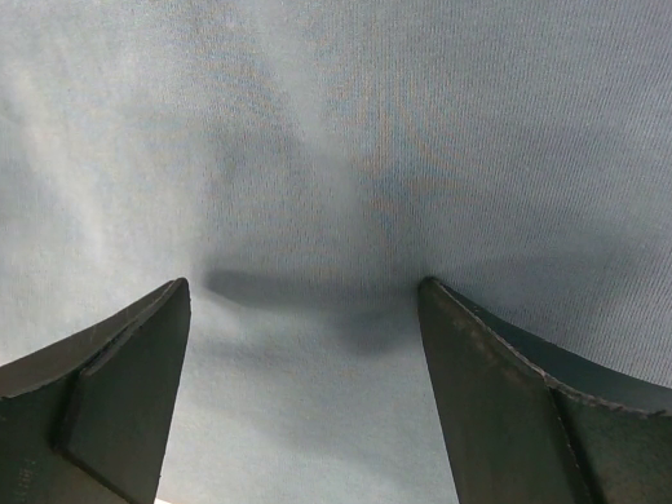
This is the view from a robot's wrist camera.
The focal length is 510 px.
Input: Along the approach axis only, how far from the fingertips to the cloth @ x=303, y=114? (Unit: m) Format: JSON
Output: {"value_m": 0.023}
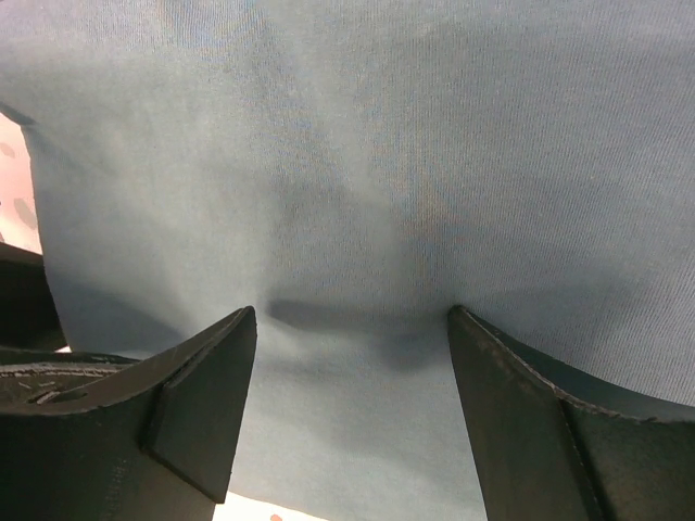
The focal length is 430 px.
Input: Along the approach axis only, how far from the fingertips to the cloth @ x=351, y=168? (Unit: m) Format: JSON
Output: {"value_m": 0.023}
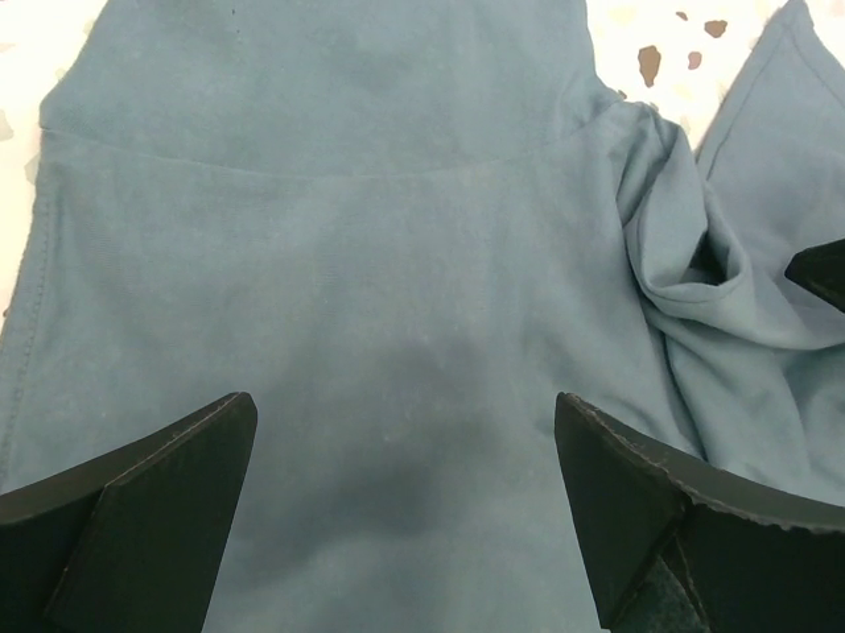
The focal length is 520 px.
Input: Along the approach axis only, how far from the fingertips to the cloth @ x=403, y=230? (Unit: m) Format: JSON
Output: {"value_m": 0.083}
